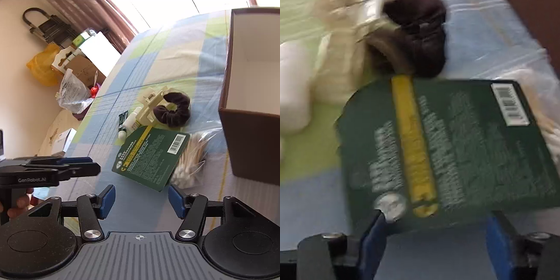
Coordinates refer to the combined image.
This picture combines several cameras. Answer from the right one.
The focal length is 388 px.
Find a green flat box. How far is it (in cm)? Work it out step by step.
Position in the image: (451, 147)
Edges: (340, 164), (542, 133)
Size in the image = sqrt((542 - 340)^2 + (164 - 133)^2) = 204 px
Real size: about 10.0 cm
Distance from the camera = focal length * real size / size in the image = 388 * 10.0 / 204 = 19.0 cm
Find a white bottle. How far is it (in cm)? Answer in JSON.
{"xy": [288, 90], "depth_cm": 19.2}
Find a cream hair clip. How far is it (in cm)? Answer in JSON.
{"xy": [342, 38], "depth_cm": 20.8}
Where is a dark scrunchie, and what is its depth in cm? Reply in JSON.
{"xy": [420, 33], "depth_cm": 23.7}
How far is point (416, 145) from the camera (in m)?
0.18
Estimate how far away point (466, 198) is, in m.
0.17
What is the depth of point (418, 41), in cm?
23.1
